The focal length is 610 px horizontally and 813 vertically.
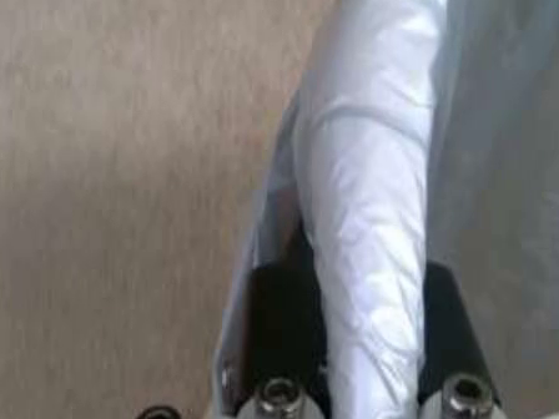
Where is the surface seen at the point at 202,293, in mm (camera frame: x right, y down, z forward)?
(-43, 36, 345)

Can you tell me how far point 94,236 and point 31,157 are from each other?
0.156ft

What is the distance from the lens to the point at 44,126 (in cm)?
34.4

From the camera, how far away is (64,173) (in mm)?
340

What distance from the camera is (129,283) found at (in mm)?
334

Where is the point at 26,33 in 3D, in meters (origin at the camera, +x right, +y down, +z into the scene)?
(-0.146, -0.076, 0.356)

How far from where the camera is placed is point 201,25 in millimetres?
392

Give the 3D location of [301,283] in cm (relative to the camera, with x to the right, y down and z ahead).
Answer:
(0.4, 1.1, 12.3)

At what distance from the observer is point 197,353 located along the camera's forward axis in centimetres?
33.5

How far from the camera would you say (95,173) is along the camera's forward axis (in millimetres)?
346

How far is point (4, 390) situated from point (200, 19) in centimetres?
20.2

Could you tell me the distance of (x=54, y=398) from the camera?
1.001ft

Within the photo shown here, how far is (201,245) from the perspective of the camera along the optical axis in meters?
0.353

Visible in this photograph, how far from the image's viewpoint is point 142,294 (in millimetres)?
334
